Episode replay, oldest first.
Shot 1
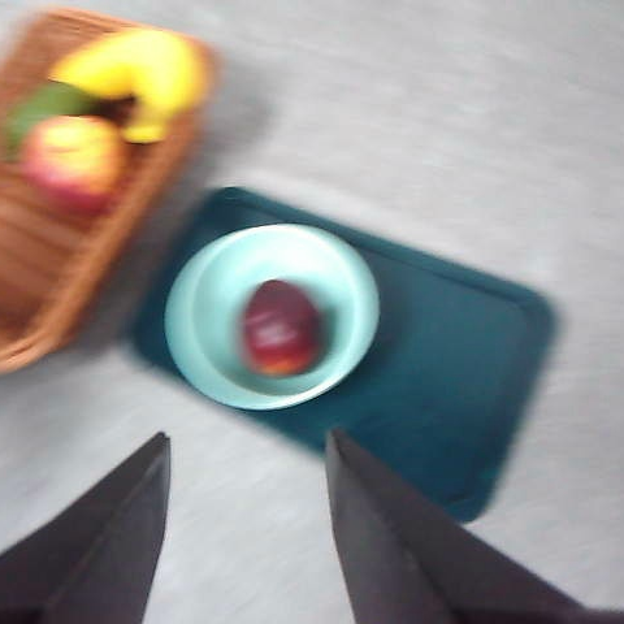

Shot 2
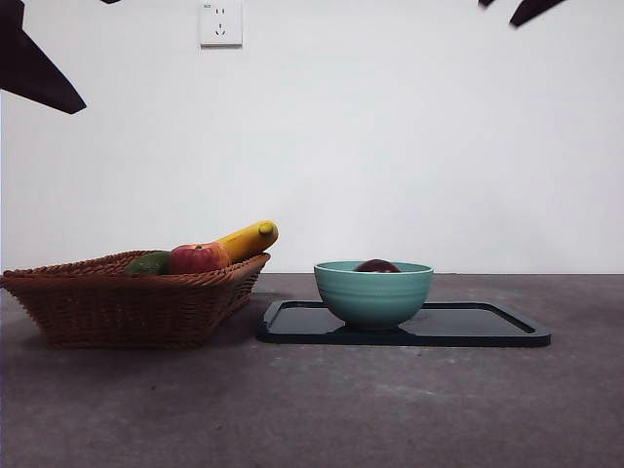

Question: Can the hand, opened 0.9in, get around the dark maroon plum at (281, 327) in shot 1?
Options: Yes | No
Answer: No

